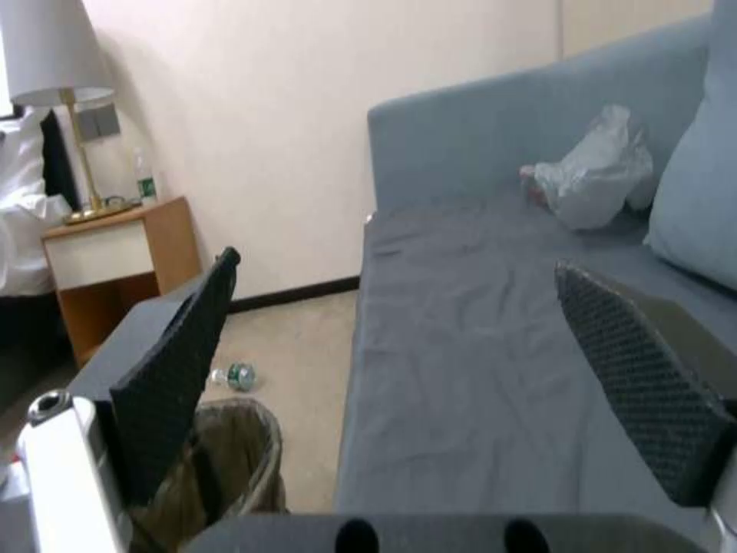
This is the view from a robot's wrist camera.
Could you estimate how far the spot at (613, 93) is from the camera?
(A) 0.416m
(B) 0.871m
B
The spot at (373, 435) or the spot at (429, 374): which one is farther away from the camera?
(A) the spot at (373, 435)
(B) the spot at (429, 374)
B
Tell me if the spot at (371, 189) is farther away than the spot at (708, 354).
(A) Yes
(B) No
A
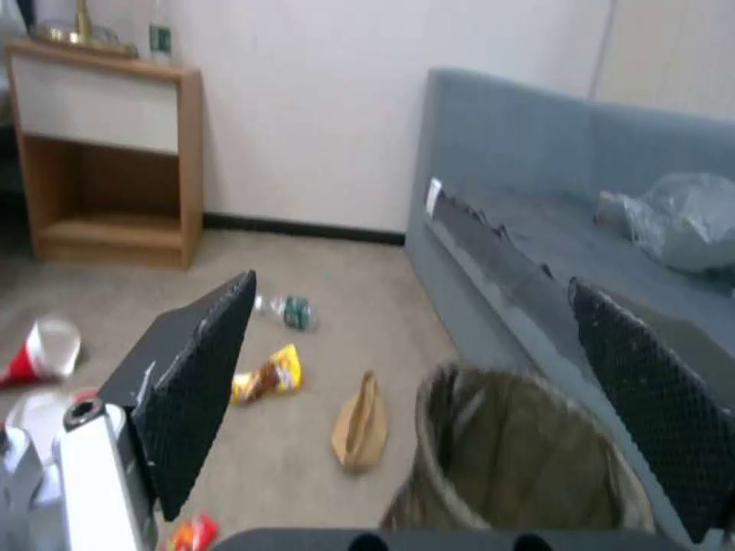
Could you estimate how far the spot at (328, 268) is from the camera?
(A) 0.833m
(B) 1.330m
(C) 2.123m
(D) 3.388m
B
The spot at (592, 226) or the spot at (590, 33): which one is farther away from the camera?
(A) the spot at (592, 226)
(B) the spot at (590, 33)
B
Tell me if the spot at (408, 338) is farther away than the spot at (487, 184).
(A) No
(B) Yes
A
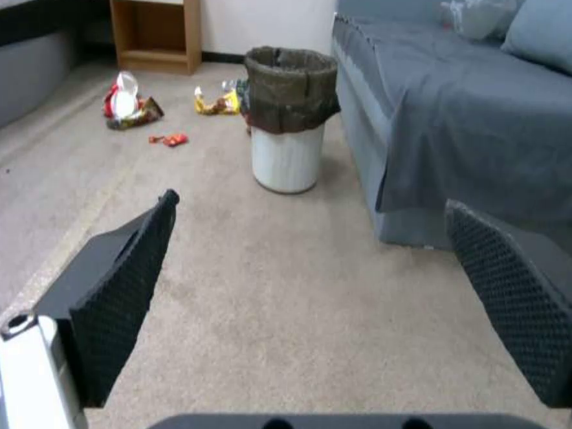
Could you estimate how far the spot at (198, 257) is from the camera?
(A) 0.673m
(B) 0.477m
A
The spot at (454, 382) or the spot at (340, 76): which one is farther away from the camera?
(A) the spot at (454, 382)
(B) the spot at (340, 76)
B
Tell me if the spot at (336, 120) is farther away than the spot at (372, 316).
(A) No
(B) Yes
B
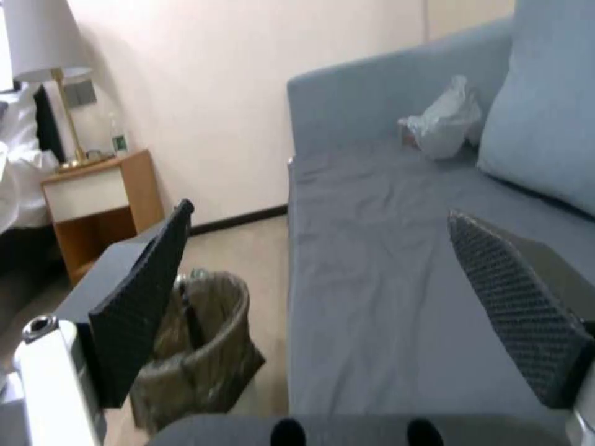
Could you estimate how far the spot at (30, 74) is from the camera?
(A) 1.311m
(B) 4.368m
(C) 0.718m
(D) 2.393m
A
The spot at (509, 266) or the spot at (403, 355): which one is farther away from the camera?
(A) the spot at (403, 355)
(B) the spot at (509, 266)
A
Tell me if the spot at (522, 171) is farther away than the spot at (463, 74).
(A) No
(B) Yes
A
